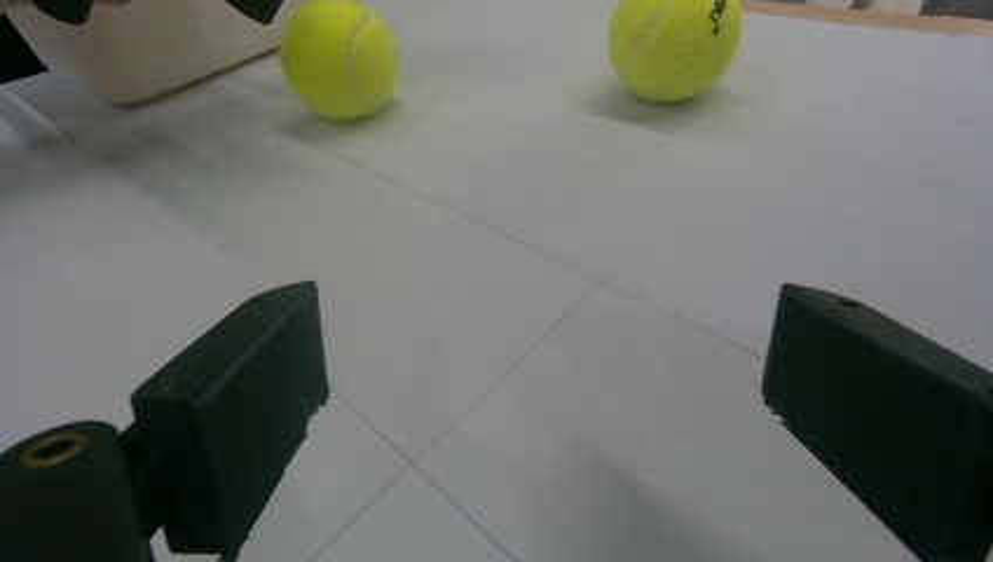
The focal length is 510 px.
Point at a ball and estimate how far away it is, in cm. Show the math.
Position in the image: (340, 62)
Opposite edges: (282, 59), (396, 59)
Apparent size = 396 - 282 = 114 px
Actual size: about 6.2 cm
Distance = focal length * actual size / apparent size = 510 * 6.2 / 114 = 27.7 cm
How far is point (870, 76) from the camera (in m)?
0.282
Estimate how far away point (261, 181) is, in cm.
27.3
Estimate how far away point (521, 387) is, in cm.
15.9
